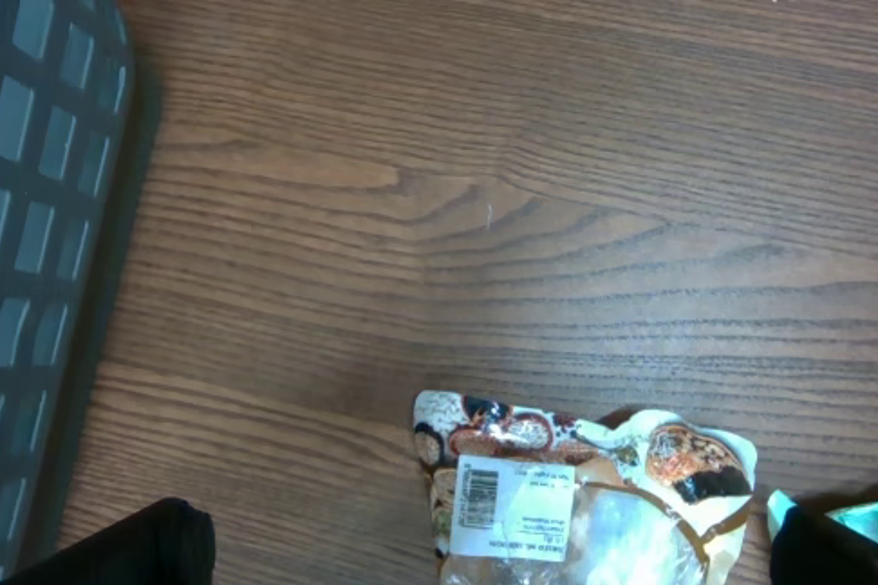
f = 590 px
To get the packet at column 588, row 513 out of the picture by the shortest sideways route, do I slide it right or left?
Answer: right
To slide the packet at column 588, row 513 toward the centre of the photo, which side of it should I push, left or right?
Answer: right
